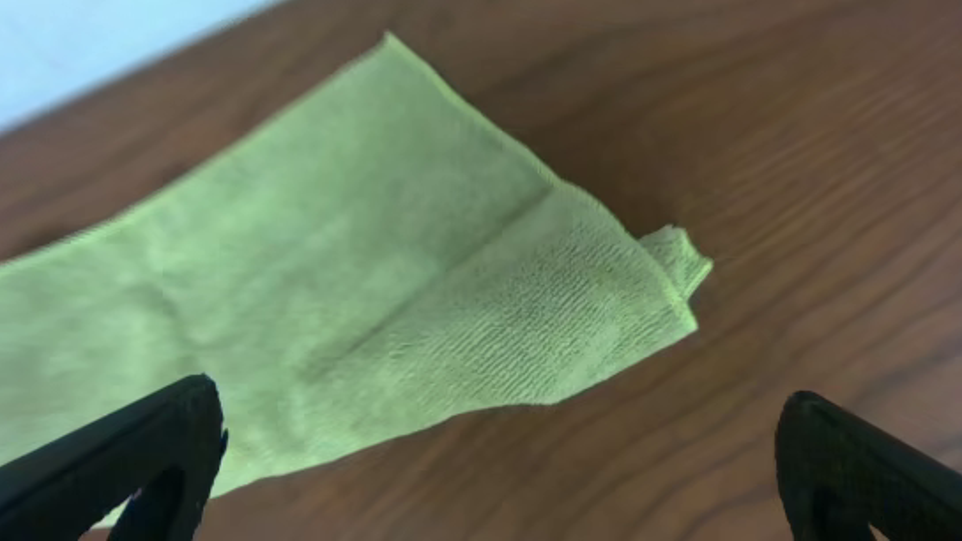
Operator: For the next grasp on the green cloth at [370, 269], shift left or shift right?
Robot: left
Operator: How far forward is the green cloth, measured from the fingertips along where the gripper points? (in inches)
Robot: 5.5
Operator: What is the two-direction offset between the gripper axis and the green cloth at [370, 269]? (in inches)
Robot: 2.1 to the left, then 1.9 down
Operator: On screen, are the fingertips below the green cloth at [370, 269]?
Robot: yes
